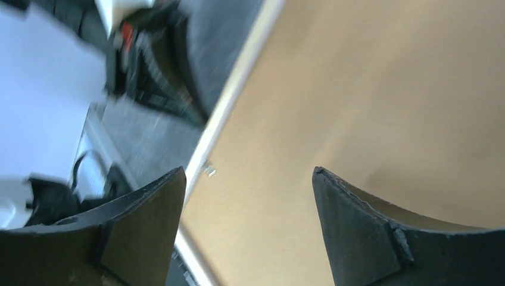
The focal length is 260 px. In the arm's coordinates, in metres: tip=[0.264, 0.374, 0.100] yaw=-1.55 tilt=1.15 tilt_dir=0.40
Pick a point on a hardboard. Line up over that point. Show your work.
Hardboard: at (370, 101)
Spot straight below the gripper: (315, 173)
Error right in the image ≈ 0.046 m
Error up in the image ≈ 0.053 m
Image right, in the arm's axes = (cos(yaw), sin(yaw)) = (cos(-1.55), sin(-1.55)) = (0.021, -1.000)
Image up, in the arm's axes = (-sin(yaw), cos(yaw)) = (1.000, 0.021)
Move = error right × image right + error up × image up = 0.046 × (0.021, -1.000) + 0.053 × (1.000, 0.021) = (0.054, -0.045) m
New position = tip + move = (0.264, 0.374) + (0.054, -0.045) = (0.318, 0.329) m
Distance to move = √(0.054² + (-0.045)²) = 0.070 m
Already lined up (within 0.02 m)? 0.070 ≥ 0.02, so no
